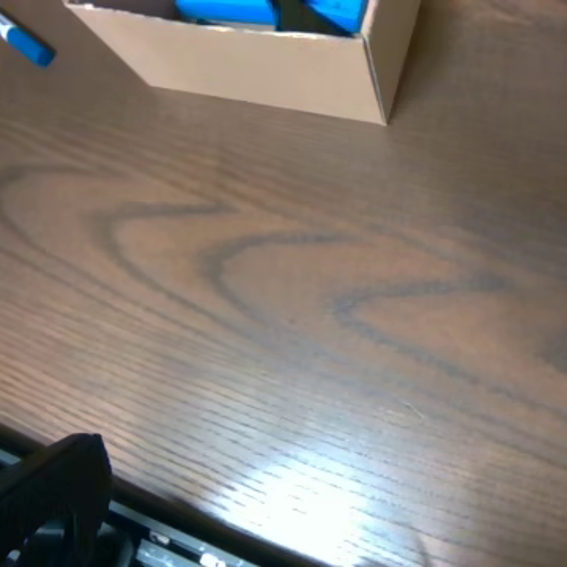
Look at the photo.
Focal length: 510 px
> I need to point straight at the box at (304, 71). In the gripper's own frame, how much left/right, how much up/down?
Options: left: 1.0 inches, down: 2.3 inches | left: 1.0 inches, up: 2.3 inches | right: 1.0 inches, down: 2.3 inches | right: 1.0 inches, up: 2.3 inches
left: 1.0 inches, up: 2.3 inches
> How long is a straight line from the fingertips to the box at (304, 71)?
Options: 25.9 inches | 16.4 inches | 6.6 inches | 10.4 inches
10.4 inches
